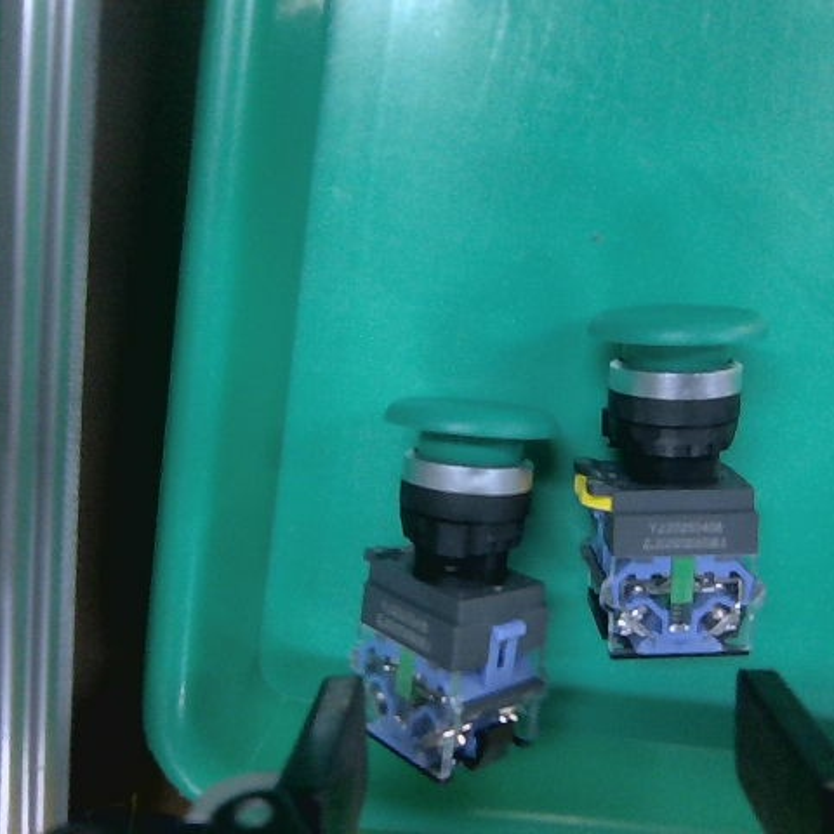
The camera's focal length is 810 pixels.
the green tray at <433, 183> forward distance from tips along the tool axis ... 1.7 in.
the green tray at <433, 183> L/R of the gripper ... Left.
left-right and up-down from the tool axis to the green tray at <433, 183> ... Left 1.0 in, up 4.3 in.
